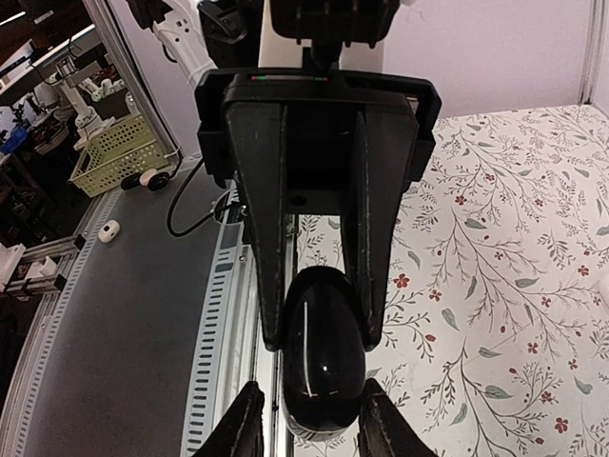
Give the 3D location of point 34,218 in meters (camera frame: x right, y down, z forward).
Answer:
(-2.659, -0.078, 2.417)

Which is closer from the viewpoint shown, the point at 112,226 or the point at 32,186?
the point at 112,226

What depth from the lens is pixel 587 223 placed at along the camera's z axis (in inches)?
13.57

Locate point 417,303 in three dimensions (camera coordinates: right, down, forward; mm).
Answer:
(129, 89, 354)

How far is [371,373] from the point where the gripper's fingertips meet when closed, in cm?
25.2

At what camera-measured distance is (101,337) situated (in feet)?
1.411

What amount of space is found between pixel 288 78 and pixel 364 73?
3.2 centimetres

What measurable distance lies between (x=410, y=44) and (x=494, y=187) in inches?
12.60

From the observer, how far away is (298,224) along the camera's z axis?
1.593ft

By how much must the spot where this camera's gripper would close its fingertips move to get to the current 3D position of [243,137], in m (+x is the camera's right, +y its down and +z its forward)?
(-0.021, -0.081, 0.007)

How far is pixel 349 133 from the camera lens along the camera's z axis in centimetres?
11.7

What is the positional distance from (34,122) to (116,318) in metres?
3.242

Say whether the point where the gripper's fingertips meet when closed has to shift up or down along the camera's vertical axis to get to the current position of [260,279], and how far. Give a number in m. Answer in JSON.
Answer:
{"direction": "up", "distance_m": 0.038}

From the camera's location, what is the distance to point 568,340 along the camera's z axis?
0.262 metres

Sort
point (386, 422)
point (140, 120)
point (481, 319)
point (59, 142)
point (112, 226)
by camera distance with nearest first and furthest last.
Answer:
point (386, 422) < point (481, 319) < point (112, 226) < point (140, 120) < point (59, 142)

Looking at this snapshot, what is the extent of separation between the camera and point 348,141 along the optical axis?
12.0 cm

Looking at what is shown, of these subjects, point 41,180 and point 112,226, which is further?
point 41,180

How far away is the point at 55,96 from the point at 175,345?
3319 millimetres

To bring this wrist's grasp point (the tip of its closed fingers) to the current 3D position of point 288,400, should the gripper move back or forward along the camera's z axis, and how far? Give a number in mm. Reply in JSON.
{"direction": "back", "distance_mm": 18}

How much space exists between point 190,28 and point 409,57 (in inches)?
16.45

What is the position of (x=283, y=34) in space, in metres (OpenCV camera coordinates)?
(-0.007, -0.056, 0.083)

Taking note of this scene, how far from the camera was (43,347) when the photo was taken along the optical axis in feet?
1.453

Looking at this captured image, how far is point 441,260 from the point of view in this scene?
1.254 ft

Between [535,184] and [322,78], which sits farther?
[535,184]

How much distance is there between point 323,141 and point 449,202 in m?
0.379

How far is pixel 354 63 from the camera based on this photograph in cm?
11.9

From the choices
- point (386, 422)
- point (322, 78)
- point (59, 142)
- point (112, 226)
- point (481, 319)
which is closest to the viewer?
point (386, 422)
